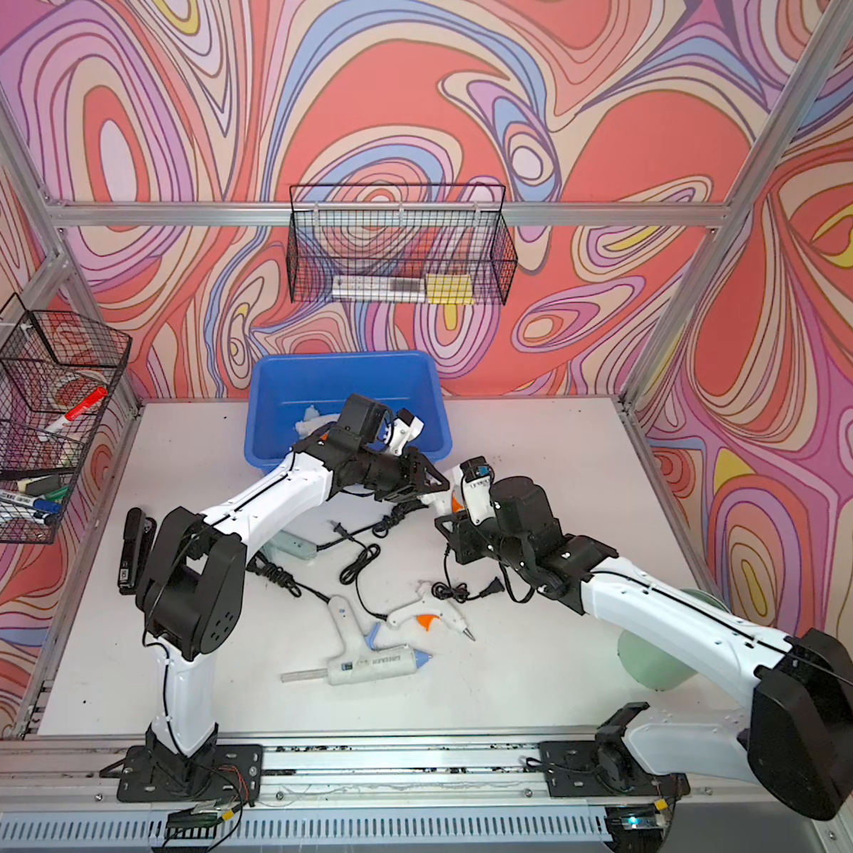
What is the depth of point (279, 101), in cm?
81.2
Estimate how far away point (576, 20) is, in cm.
73.8
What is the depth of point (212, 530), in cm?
52.3
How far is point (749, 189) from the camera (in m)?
0.870
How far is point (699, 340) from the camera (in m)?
1.034
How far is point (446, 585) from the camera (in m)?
0.867
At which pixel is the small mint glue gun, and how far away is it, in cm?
(311, 415), 116.3 cm
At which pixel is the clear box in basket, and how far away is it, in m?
(345, 288), 0.838 m
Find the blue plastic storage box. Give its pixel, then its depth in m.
(289, 384), 1.165 m
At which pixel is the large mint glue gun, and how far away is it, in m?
(293, 544), 0.960 m
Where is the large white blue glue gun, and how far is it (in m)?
(362, 661), 0.810 m
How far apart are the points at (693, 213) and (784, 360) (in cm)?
30.1
